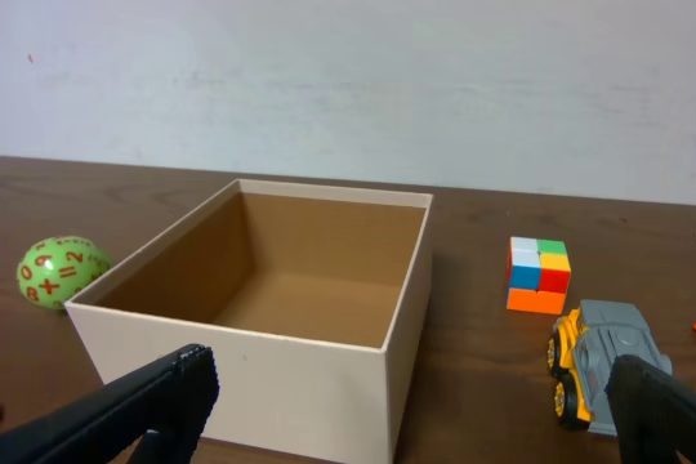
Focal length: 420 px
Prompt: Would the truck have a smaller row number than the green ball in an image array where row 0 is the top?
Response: no

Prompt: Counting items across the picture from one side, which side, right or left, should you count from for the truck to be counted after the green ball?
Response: left

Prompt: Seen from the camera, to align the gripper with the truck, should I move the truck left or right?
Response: left

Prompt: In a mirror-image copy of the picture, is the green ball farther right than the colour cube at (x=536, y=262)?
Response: yes

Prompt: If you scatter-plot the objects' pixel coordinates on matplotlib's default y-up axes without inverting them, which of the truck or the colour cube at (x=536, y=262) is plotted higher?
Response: the truck

